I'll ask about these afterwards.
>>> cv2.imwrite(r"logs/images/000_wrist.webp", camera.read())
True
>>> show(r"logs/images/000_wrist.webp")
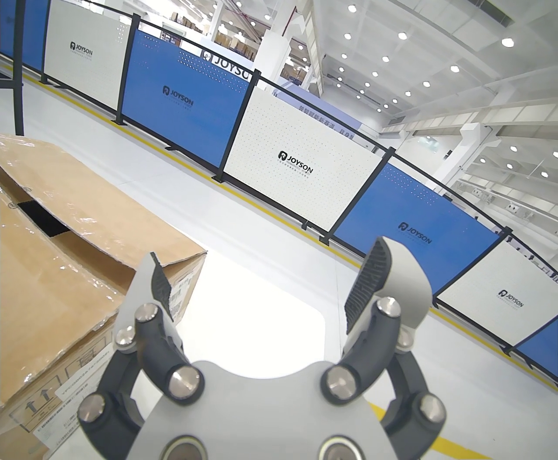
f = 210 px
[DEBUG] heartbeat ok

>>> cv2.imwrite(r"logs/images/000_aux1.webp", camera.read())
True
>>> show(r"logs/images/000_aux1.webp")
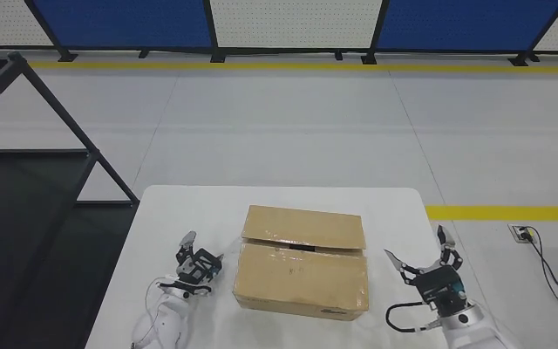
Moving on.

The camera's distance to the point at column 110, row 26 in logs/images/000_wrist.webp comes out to two hundred eight centimetres.
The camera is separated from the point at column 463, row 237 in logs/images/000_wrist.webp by one hundred ninety-nine centimetres.
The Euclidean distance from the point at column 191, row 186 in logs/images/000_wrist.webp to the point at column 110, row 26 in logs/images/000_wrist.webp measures two hundred four centimetres.
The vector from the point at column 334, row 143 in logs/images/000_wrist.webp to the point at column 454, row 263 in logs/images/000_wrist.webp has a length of one hundred seventy-four centimetres.
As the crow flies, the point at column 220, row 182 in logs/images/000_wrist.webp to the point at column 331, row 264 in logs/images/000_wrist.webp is one hundred fifty centimetres.
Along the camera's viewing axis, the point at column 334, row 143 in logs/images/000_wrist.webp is two hundred three centimetres out.
